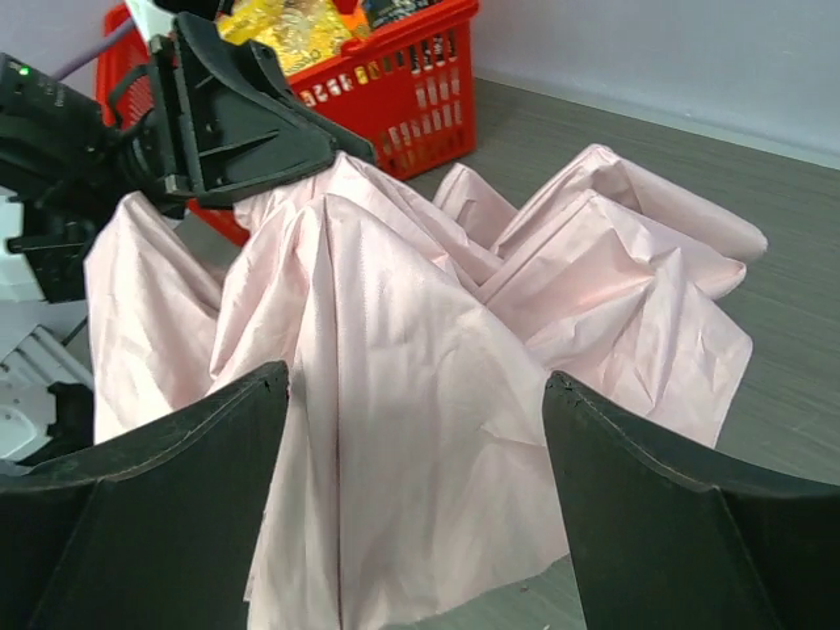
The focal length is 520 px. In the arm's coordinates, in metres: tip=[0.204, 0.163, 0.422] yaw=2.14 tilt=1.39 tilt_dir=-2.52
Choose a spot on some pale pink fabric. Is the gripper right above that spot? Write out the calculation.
Pale pink fabric: at (421, 334)
Going straight down, the gripper lands at: (428, 398)
Error right in the picture: about 0.001 m
Error up in the picture: about 0.017 m
Picture right, in the arm's axes = (cos(yaw), sin(yaw)) = (cos(2.14), sin(2.14)) = (-0.539, 0.842)
Picture up, in the arm's axes = (-sin(yaw), cos(yaw)) = (-0.842, -0.539)
Move = error right * picture right + error up * picture up = 0.001 * (-0.539, 0.842) + 0.017 * (-0.842, -0.539) = (-0.015, -0.008) m
Goal = tip + move = (0.204, 0.163) + (-0.015, -0.008) = (0.189, 0.155) m
Length of the move = sqrt((-0.015)^2 + (-0.008)^2) = 0.017 m
Lined up (within 0.02 m)? 0.017 < 0.02, so yes
